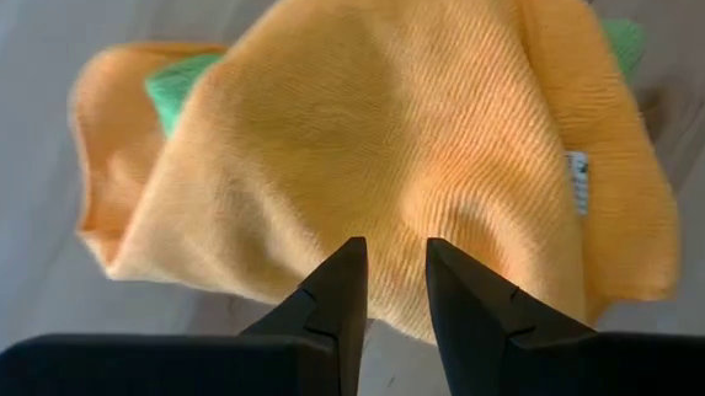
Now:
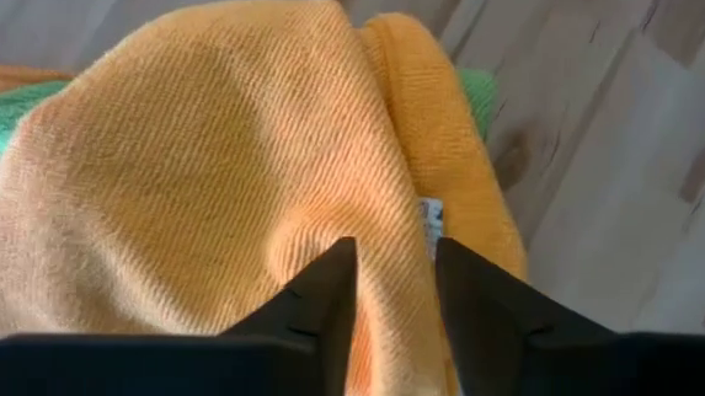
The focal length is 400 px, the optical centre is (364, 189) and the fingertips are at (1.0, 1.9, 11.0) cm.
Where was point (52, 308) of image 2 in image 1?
[218, 249]
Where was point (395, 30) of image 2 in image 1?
out of view
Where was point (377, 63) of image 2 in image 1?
[514, 14]
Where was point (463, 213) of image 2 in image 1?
[610, 166]
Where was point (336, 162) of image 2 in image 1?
[476, 115]
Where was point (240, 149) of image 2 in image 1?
[379, 106]
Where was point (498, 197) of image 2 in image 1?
[648, 149]
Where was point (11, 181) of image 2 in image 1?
[189, 135]
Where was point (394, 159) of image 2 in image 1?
[539, 109]
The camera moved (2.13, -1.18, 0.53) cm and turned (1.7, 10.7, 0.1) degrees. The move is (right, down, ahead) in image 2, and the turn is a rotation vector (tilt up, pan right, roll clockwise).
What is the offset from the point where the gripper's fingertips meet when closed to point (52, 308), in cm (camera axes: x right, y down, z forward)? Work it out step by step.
Same point in image 1: (218, 249)
Lens distortion: small
Without the rotation = (218, 249) rotated by (-1.7, -10.7, -0.1) degrees = (125, 268)
Shift in x = 125 - 52 = 73 px
Pixels from centre = 125 - 364 = -239 px
Depth = (focal length · move right - pixels from centre · move ahead) / shift = (400 · 2.13 - (-239) · 0.53) / 73 = (852 - (-126.67)) / 73 = 978.67 / 73 = 13.4 cm
Right of the camera = (x - centre x) · depth / focal length = (52 - 364) · 13.4 / 400 = -10.5 cm
Down from the camera = (y - centre y) · depth / focal length = (308 - 189) · 13.4 / 400 = 4.0 cm
From the fingertips = (right, down, depth) - fingertips = (-10.5, 4.0, 13.4) - (1.0, 1.9, 11.0) = (-11.5, 2.1, 2.4) cm
Would closing now pinch that exact spot? no
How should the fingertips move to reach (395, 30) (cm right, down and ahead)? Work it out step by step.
Same point in image 1: out of view, so can't triangulate
Depth by eye ≈ 15.3 cm
Right of the camera = (x - centre x) · depth / focal length = (395 - 364) · 15.3 / 400 = 1.2 cm
Down from the camera = (y - centre y) · depth / focal length = (30 - 189) · 15.3 / 400 = -6.1 cm
From the fingertips = (right, down, depth) - fingertips = (1.2, -6.1, 15.3) - (1.0, 1.9, 11.0) = (0.2, -8.0, 4.3) cm
Would closing now pinch that exact spot? no
